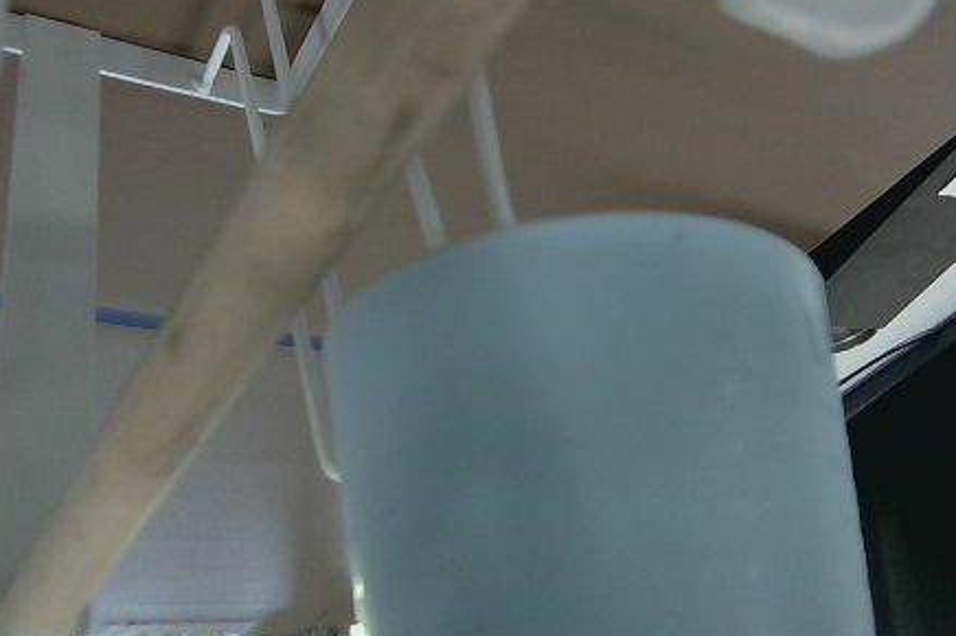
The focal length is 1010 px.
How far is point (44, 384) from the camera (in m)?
0.222
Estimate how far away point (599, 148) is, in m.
0.385
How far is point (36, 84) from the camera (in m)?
0.270
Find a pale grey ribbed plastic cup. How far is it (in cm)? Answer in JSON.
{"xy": [597, 485], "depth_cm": 11.0}
